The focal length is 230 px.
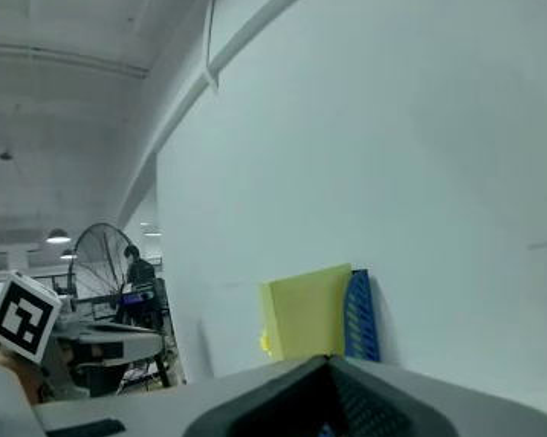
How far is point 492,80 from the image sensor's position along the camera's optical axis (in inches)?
11.99

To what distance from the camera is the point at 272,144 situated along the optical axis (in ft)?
2.56

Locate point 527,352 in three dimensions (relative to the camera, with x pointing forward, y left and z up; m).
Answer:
(0.221, -0.464, -0.244)

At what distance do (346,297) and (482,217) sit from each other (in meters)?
0.32

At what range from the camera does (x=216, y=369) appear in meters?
1.11

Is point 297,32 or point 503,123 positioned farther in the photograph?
point 297,32

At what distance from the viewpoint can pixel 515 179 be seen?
0.28 metres

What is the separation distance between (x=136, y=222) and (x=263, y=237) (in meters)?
3.95

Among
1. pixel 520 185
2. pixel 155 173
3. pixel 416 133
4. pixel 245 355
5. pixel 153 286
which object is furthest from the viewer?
pixel 155 173

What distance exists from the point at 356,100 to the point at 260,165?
15.52 inches

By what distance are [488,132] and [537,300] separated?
13.36 inches

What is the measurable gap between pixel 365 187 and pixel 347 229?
115 mm

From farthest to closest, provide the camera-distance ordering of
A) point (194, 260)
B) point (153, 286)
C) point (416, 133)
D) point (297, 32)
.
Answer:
1. point (194, 260)
2. point (153, 286)
3. point (297, 32)
4. point (416, 133)

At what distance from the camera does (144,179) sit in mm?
2296

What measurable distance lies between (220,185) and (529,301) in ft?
3.56

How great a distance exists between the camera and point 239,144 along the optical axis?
0.94m

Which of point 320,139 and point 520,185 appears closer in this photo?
point 520,185

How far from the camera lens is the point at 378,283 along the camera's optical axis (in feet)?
1.57

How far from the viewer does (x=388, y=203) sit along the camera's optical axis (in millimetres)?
472

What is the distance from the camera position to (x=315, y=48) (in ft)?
2.18

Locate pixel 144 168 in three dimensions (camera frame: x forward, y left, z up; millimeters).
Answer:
(2096, 1198, 468)

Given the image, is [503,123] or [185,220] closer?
[503,123]

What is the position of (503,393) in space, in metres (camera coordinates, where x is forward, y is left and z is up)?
(0.235, -0.445, -0.349)
